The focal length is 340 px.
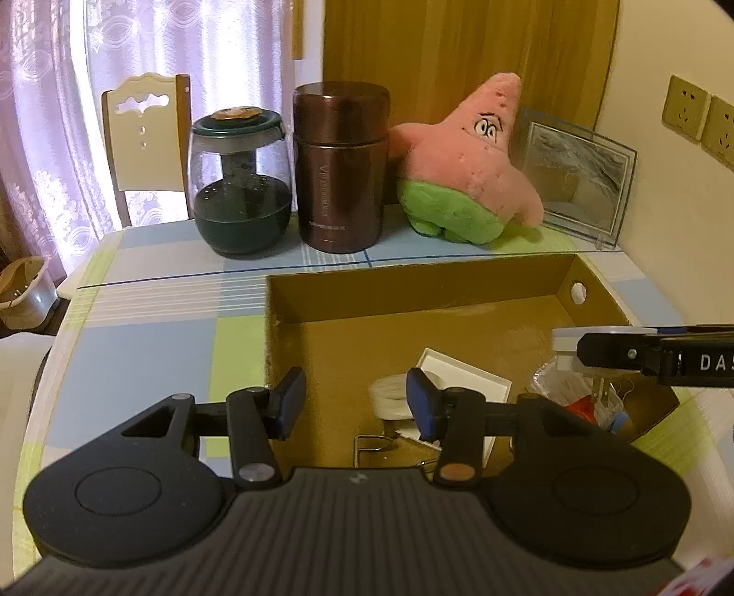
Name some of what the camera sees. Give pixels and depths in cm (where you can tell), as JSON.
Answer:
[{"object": "dark glass jar", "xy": [239, 183]}, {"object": "pink star plush toy", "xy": [464, 169], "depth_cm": 36.6}, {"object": "chair", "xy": [147, 137], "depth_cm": 83.4}, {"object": "beige oval plug", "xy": [390, 398]}, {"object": "brown cardboard box", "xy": [413, 279], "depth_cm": 31.8}, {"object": "white flat card", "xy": [464, 380]}]

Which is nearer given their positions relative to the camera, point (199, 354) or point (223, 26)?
point (199, 354)

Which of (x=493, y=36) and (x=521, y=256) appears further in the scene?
(x=493, y=36)

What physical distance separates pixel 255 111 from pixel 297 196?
11.7 centimetres

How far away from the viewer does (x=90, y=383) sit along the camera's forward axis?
9.76 inches

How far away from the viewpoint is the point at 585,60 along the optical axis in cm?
38.0

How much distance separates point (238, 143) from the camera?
31.5 cm

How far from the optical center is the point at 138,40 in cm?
76.7

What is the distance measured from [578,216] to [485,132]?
0.762ft

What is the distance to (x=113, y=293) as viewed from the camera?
338 mm

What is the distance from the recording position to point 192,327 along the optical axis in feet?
1.038

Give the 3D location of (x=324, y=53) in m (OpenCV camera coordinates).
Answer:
(-0.042, -0.292, 0.347)

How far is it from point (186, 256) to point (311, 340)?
21.4 cm

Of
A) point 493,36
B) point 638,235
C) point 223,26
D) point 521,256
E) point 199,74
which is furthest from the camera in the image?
point 199,74

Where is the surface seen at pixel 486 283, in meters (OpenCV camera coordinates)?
(0.134, -0.008, 0.339)

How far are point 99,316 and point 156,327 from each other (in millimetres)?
87

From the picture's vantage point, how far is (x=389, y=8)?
0.314m

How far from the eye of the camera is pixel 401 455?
0.776 feet
